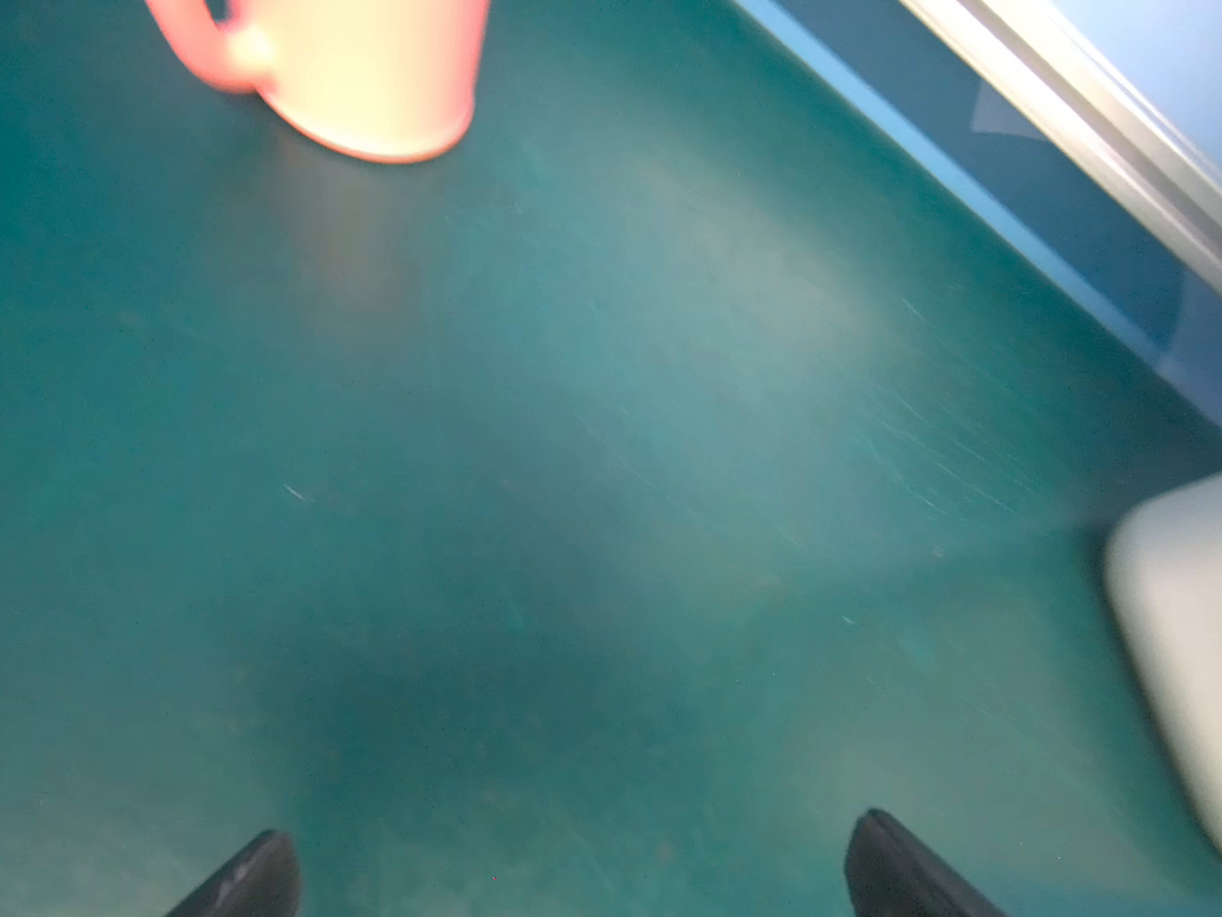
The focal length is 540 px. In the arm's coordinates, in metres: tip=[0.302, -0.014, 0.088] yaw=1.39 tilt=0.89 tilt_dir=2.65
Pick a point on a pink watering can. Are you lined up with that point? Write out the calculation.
Pink watering can: pixel (360, 69)
Spot straight below the gripper: (473, 791)
Error right in the image: about -0.058 m
Error up in the image: about 0.216 m
Image right, in the arm's axes = (cos(yaw), sin(yaw)) = (cos(1.39), sin(1.39)) = (0.180, 0.984)
Image up, in the arm's axes = (-sin(yaw), cos(yaw)) = (-0.984, 0.180)
Move = error right * image right + error up * image up = -0.058 * (0.180, 0.984) + 0.216 * (-0.984, 0.180) = (-0.223, -0.018) m
New position = tip + move = (0.302, -0.014) + (-0.223, -0.018) = (0.079, -0.032) m
Distance to move = sqrt((-0.223)^2 + (-0.018)^2) = 0.224 m
Lined up (within 0.02 m)? 0.224 >= 0.02, so no
